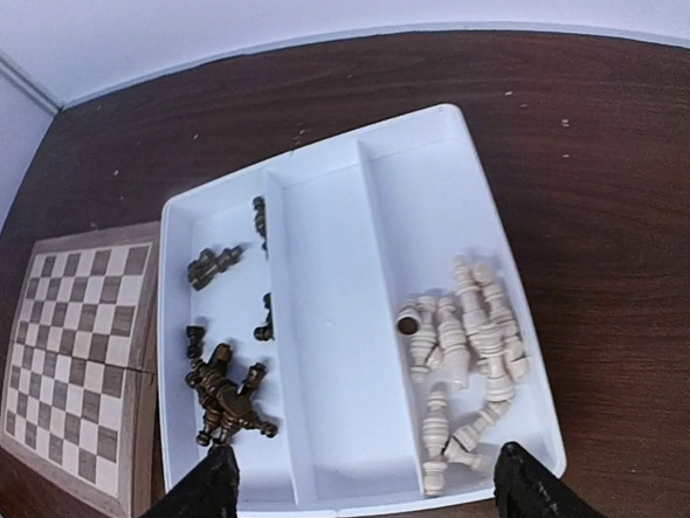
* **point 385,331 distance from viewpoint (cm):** 27.4
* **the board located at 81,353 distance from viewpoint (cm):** 33.4
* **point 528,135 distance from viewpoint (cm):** 29.7
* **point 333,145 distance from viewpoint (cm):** 30.6
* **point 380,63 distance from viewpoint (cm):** 38.0
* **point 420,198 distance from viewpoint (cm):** 30.1
